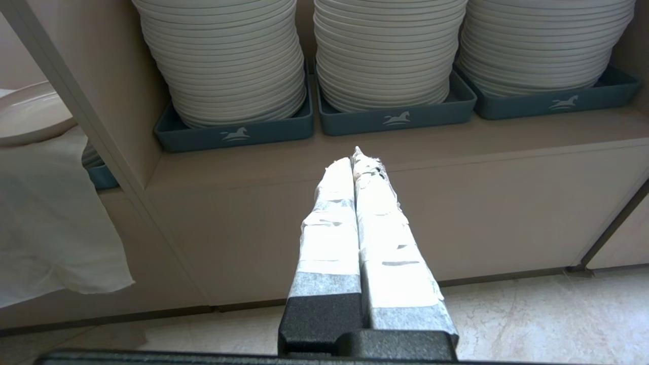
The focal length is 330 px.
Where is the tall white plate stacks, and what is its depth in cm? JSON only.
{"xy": [390, 45], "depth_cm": 45.0}
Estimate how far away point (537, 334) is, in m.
0.646
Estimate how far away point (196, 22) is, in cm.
41.5
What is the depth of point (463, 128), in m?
0.520
